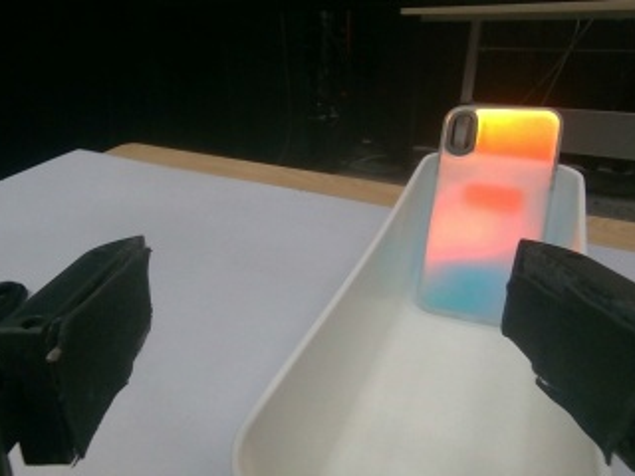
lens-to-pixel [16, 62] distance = 110 centimeters
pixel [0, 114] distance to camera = 109 centimeters
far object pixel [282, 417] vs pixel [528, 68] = pixel [528, 68]
